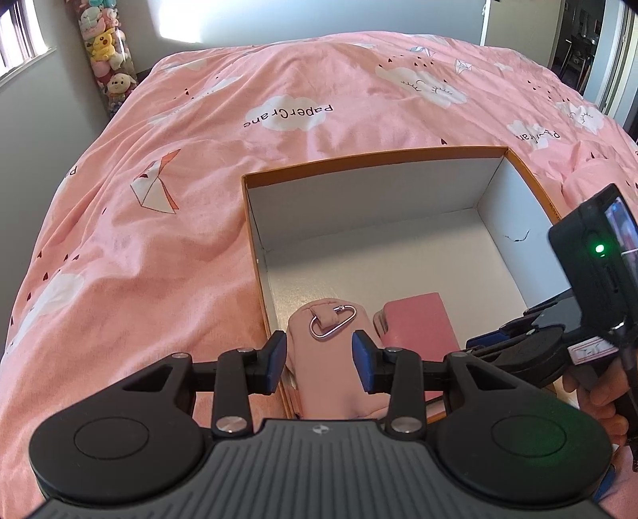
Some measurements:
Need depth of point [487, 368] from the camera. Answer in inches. 3.2
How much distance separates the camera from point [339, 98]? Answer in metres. 0.505
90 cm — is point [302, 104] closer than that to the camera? yes
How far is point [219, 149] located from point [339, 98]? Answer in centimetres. 25.6
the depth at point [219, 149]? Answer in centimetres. 40.9
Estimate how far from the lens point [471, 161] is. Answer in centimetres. 28.2
